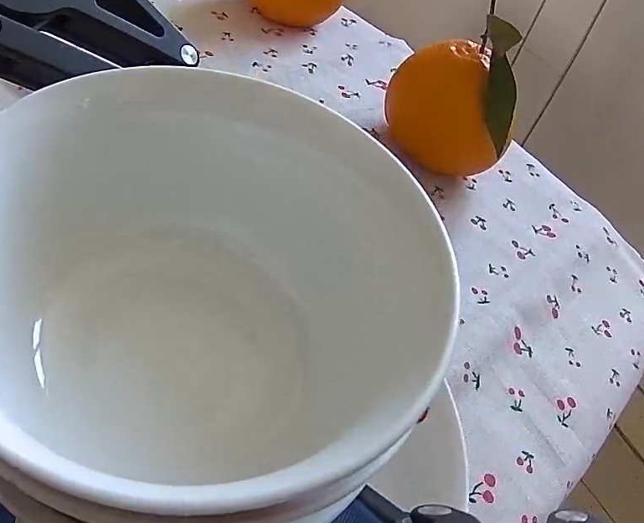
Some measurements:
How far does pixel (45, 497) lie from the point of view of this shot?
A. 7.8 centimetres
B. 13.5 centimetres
A
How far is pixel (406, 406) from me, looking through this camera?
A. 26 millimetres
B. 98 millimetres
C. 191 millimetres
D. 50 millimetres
B
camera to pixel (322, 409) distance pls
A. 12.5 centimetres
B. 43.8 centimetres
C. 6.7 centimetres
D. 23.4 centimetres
A
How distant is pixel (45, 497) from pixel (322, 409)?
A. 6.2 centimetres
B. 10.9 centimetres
A
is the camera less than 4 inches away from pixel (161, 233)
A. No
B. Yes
A
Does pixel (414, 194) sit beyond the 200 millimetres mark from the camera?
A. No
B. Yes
A
